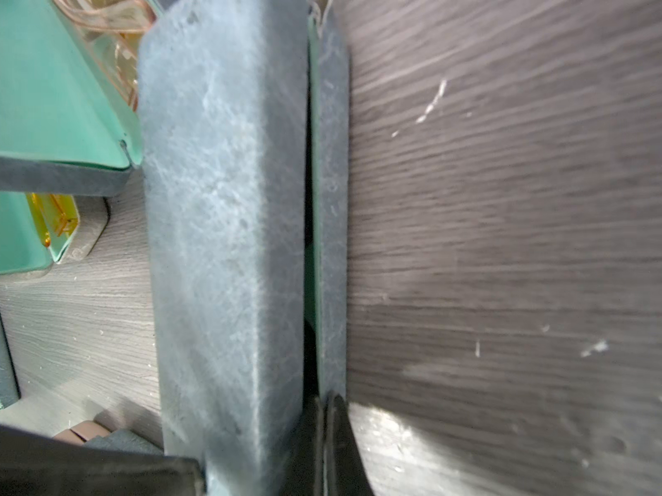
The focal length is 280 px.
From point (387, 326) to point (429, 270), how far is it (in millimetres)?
24

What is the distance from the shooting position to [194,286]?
8.6 centimetres

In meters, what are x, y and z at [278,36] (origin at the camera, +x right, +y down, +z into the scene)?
(-0.013, -0.049, 0.069)

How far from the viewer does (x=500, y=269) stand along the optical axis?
0.076 meters

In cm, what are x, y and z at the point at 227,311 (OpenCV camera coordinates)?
(-2.8, 1.6, 7.7)

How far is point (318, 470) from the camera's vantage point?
6.4 centimetres

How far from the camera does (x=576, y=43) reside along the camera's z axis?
0.206 ft

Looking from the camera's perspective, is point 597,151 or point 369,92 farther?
point 369,92

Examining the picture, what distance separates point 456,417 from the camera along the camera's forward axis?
8.6 centimetres

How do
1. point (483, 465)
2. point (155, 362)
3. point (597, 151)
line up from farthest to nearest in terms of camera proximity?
point (155, 362) > point (483, 465) > point (597, 151)

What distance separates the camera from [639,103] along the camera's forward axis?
0.192 ft

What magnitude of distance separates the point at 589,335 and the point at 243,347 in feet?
0.285

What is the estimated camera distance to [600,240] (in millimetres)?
64

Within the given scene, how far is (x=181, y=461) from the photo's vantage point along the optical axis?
91 mm

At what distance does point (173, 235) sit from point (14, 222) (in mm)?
205

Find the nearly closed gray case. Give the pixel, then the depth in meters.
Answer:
(223, 214), 0.076 meters

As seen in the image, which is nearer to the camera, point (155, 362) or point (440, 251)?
point (440, 251)
